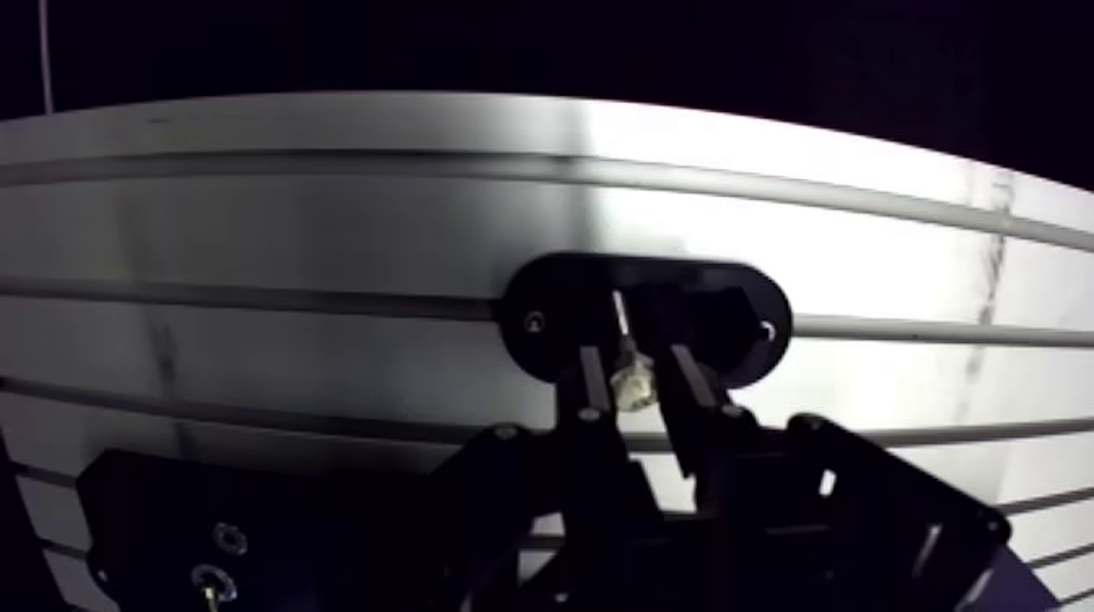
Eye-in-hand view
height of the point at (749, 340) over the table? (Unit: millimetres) 17
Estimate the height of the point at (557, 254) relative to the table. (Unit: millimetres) 0
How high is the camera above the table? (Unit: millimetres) 207
